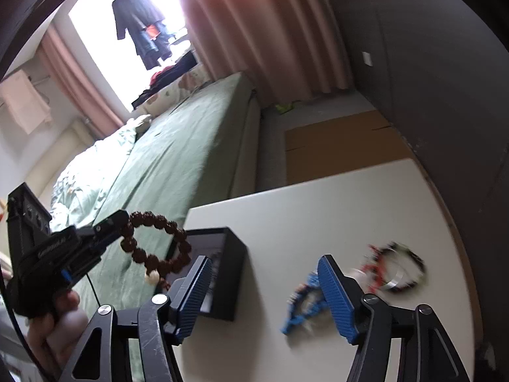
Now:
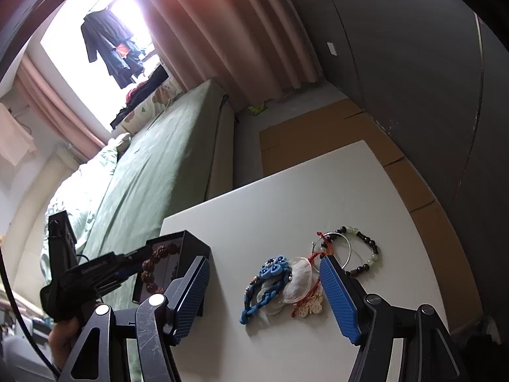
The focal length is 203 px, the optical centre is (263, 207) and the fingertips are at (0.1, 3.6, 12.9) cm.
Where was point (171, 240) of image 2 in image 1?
[208, 235]
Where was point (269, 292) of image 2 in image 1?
[319, 303]
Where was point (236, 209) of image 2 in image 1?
[279, 209]
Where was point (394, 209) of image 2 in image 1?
[438, 231]
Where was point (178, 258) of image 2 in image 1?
[219, 257]
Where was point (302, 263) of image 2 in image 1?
[355, 275]
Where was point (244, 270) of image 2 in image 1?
[288, 276]
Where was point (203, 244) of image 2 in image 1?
[241, 242]
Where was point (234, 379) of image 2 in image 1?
out of view
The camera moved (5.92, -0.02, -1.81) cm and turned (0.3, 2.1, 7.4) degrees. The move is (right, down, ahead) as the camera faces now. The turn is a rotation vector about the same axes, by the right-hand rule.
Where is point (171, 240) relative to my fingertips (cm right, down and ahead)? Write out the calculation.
Same point in image 1: (208, 235)
Lens distortion: too large to triangulate
Estimated depth ≈ 29.7 cm
Right of the camera ≈ -14.6 cm
Down from the camera ≈ 5.2 cm
Offset = (right, down, depth) - fingertips = (-14.6, 5.2, 29.7) - (0.1, 3.6, 12.9) = (-14.7, 1.6, 16.8) cm
If I closed now, would that point be between the fingertips? no
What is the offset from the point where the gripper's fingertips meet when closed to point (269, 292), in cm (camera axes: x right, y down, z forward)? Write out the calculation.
Same point in image 1: (319, 303)
Lens distortion: too large to triangulate
Estimated depth ≈ 21.5 cm
Right of the camera ≈ 0.7 cm
Down from the camera ≈ 9.6 cm
Offset = (right, down, depth) - fingertips = (0.7, 9.6, 21.5) - (0.1, 3.6, 12.9) = (0.6, 6.0, 8.6) cm
If I closed now, would that point be between the fingertips? no
